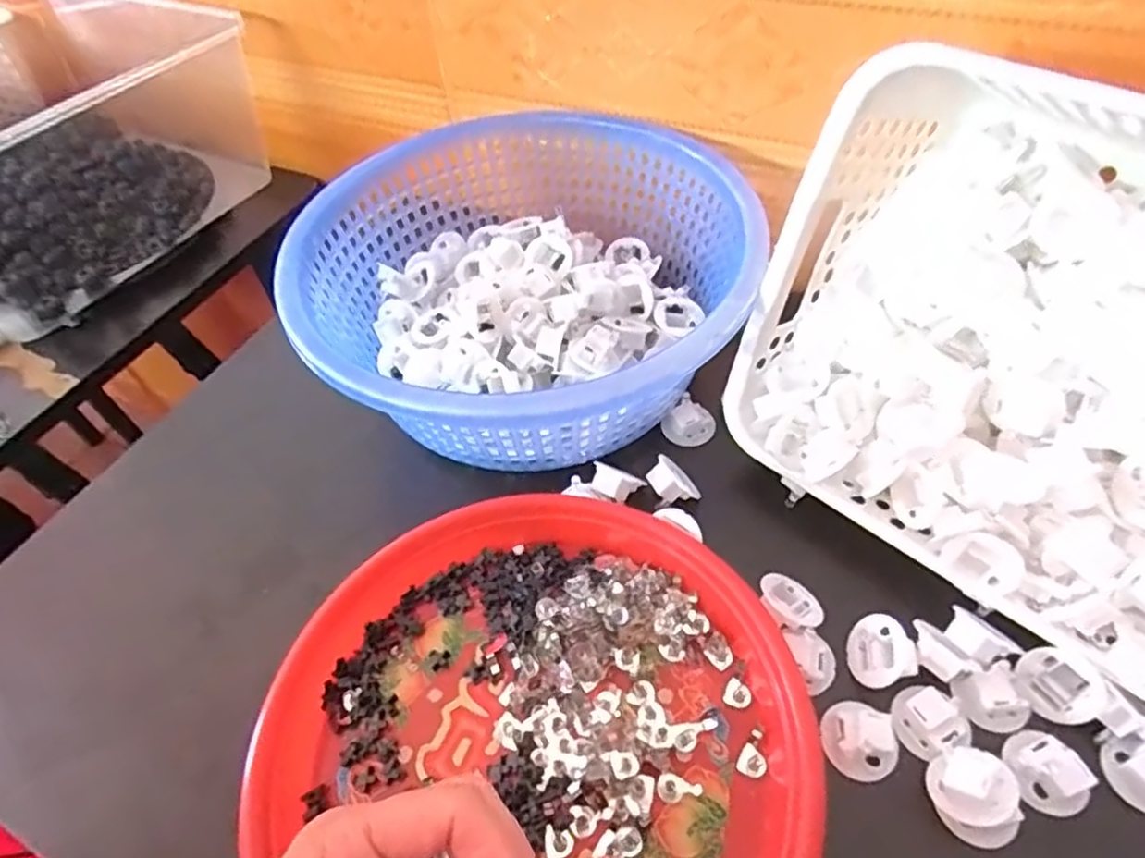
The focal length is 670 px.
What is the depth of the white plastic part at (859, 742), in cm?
30.0
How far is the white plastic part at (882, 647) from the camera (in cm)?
32.2
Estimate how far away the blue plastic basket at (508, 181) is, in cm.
42.3
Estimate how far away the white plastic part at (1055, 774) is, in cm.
28.8
